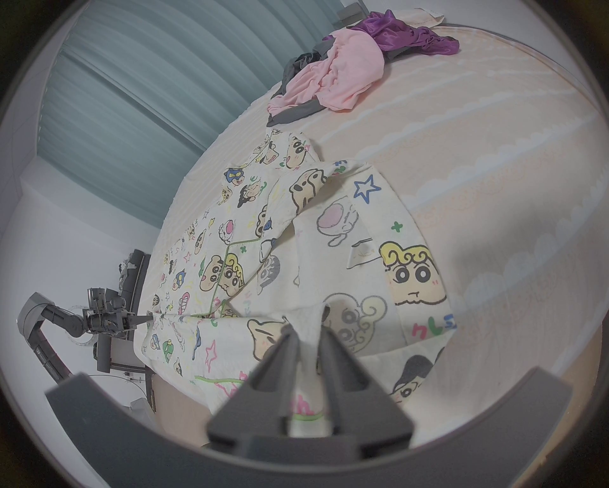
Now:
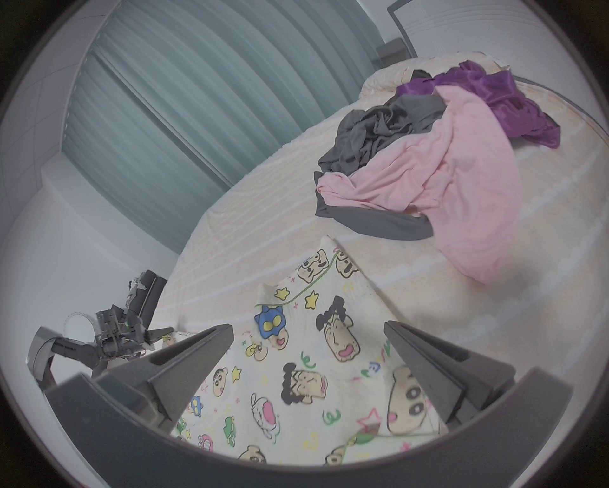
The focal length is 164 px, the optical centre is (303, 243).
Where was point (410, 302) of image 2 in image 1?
[308, 132]
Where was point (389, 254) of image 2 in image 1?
[302, 122]
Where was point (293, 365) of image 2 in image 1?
[245, 186]
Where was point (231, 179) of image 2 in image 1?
[204, 143]
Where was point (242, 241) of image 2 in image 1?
[219, 167]
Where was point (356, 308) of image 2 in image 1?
[277, 139]
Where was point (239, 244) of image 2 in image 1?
[216, 170]
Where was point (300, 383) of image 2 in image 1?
[249, 191]
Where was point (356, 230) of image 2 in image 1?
[287, 122]
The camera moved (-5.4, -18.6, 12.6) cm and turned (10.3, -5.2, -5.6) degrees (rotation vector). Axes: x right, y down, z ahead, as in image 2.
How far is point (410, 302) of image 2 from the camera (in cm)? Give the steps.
Match in image 1: (308, 132)
Lens distortion: too large to triangulate
Depth by eye ~ 13.3 cm
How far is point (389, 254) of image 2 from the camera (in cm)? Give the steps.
Match in image 1: (302, 122)
Lens distortion: too large to triangulate
Depth by eye ~ 17.4 cm
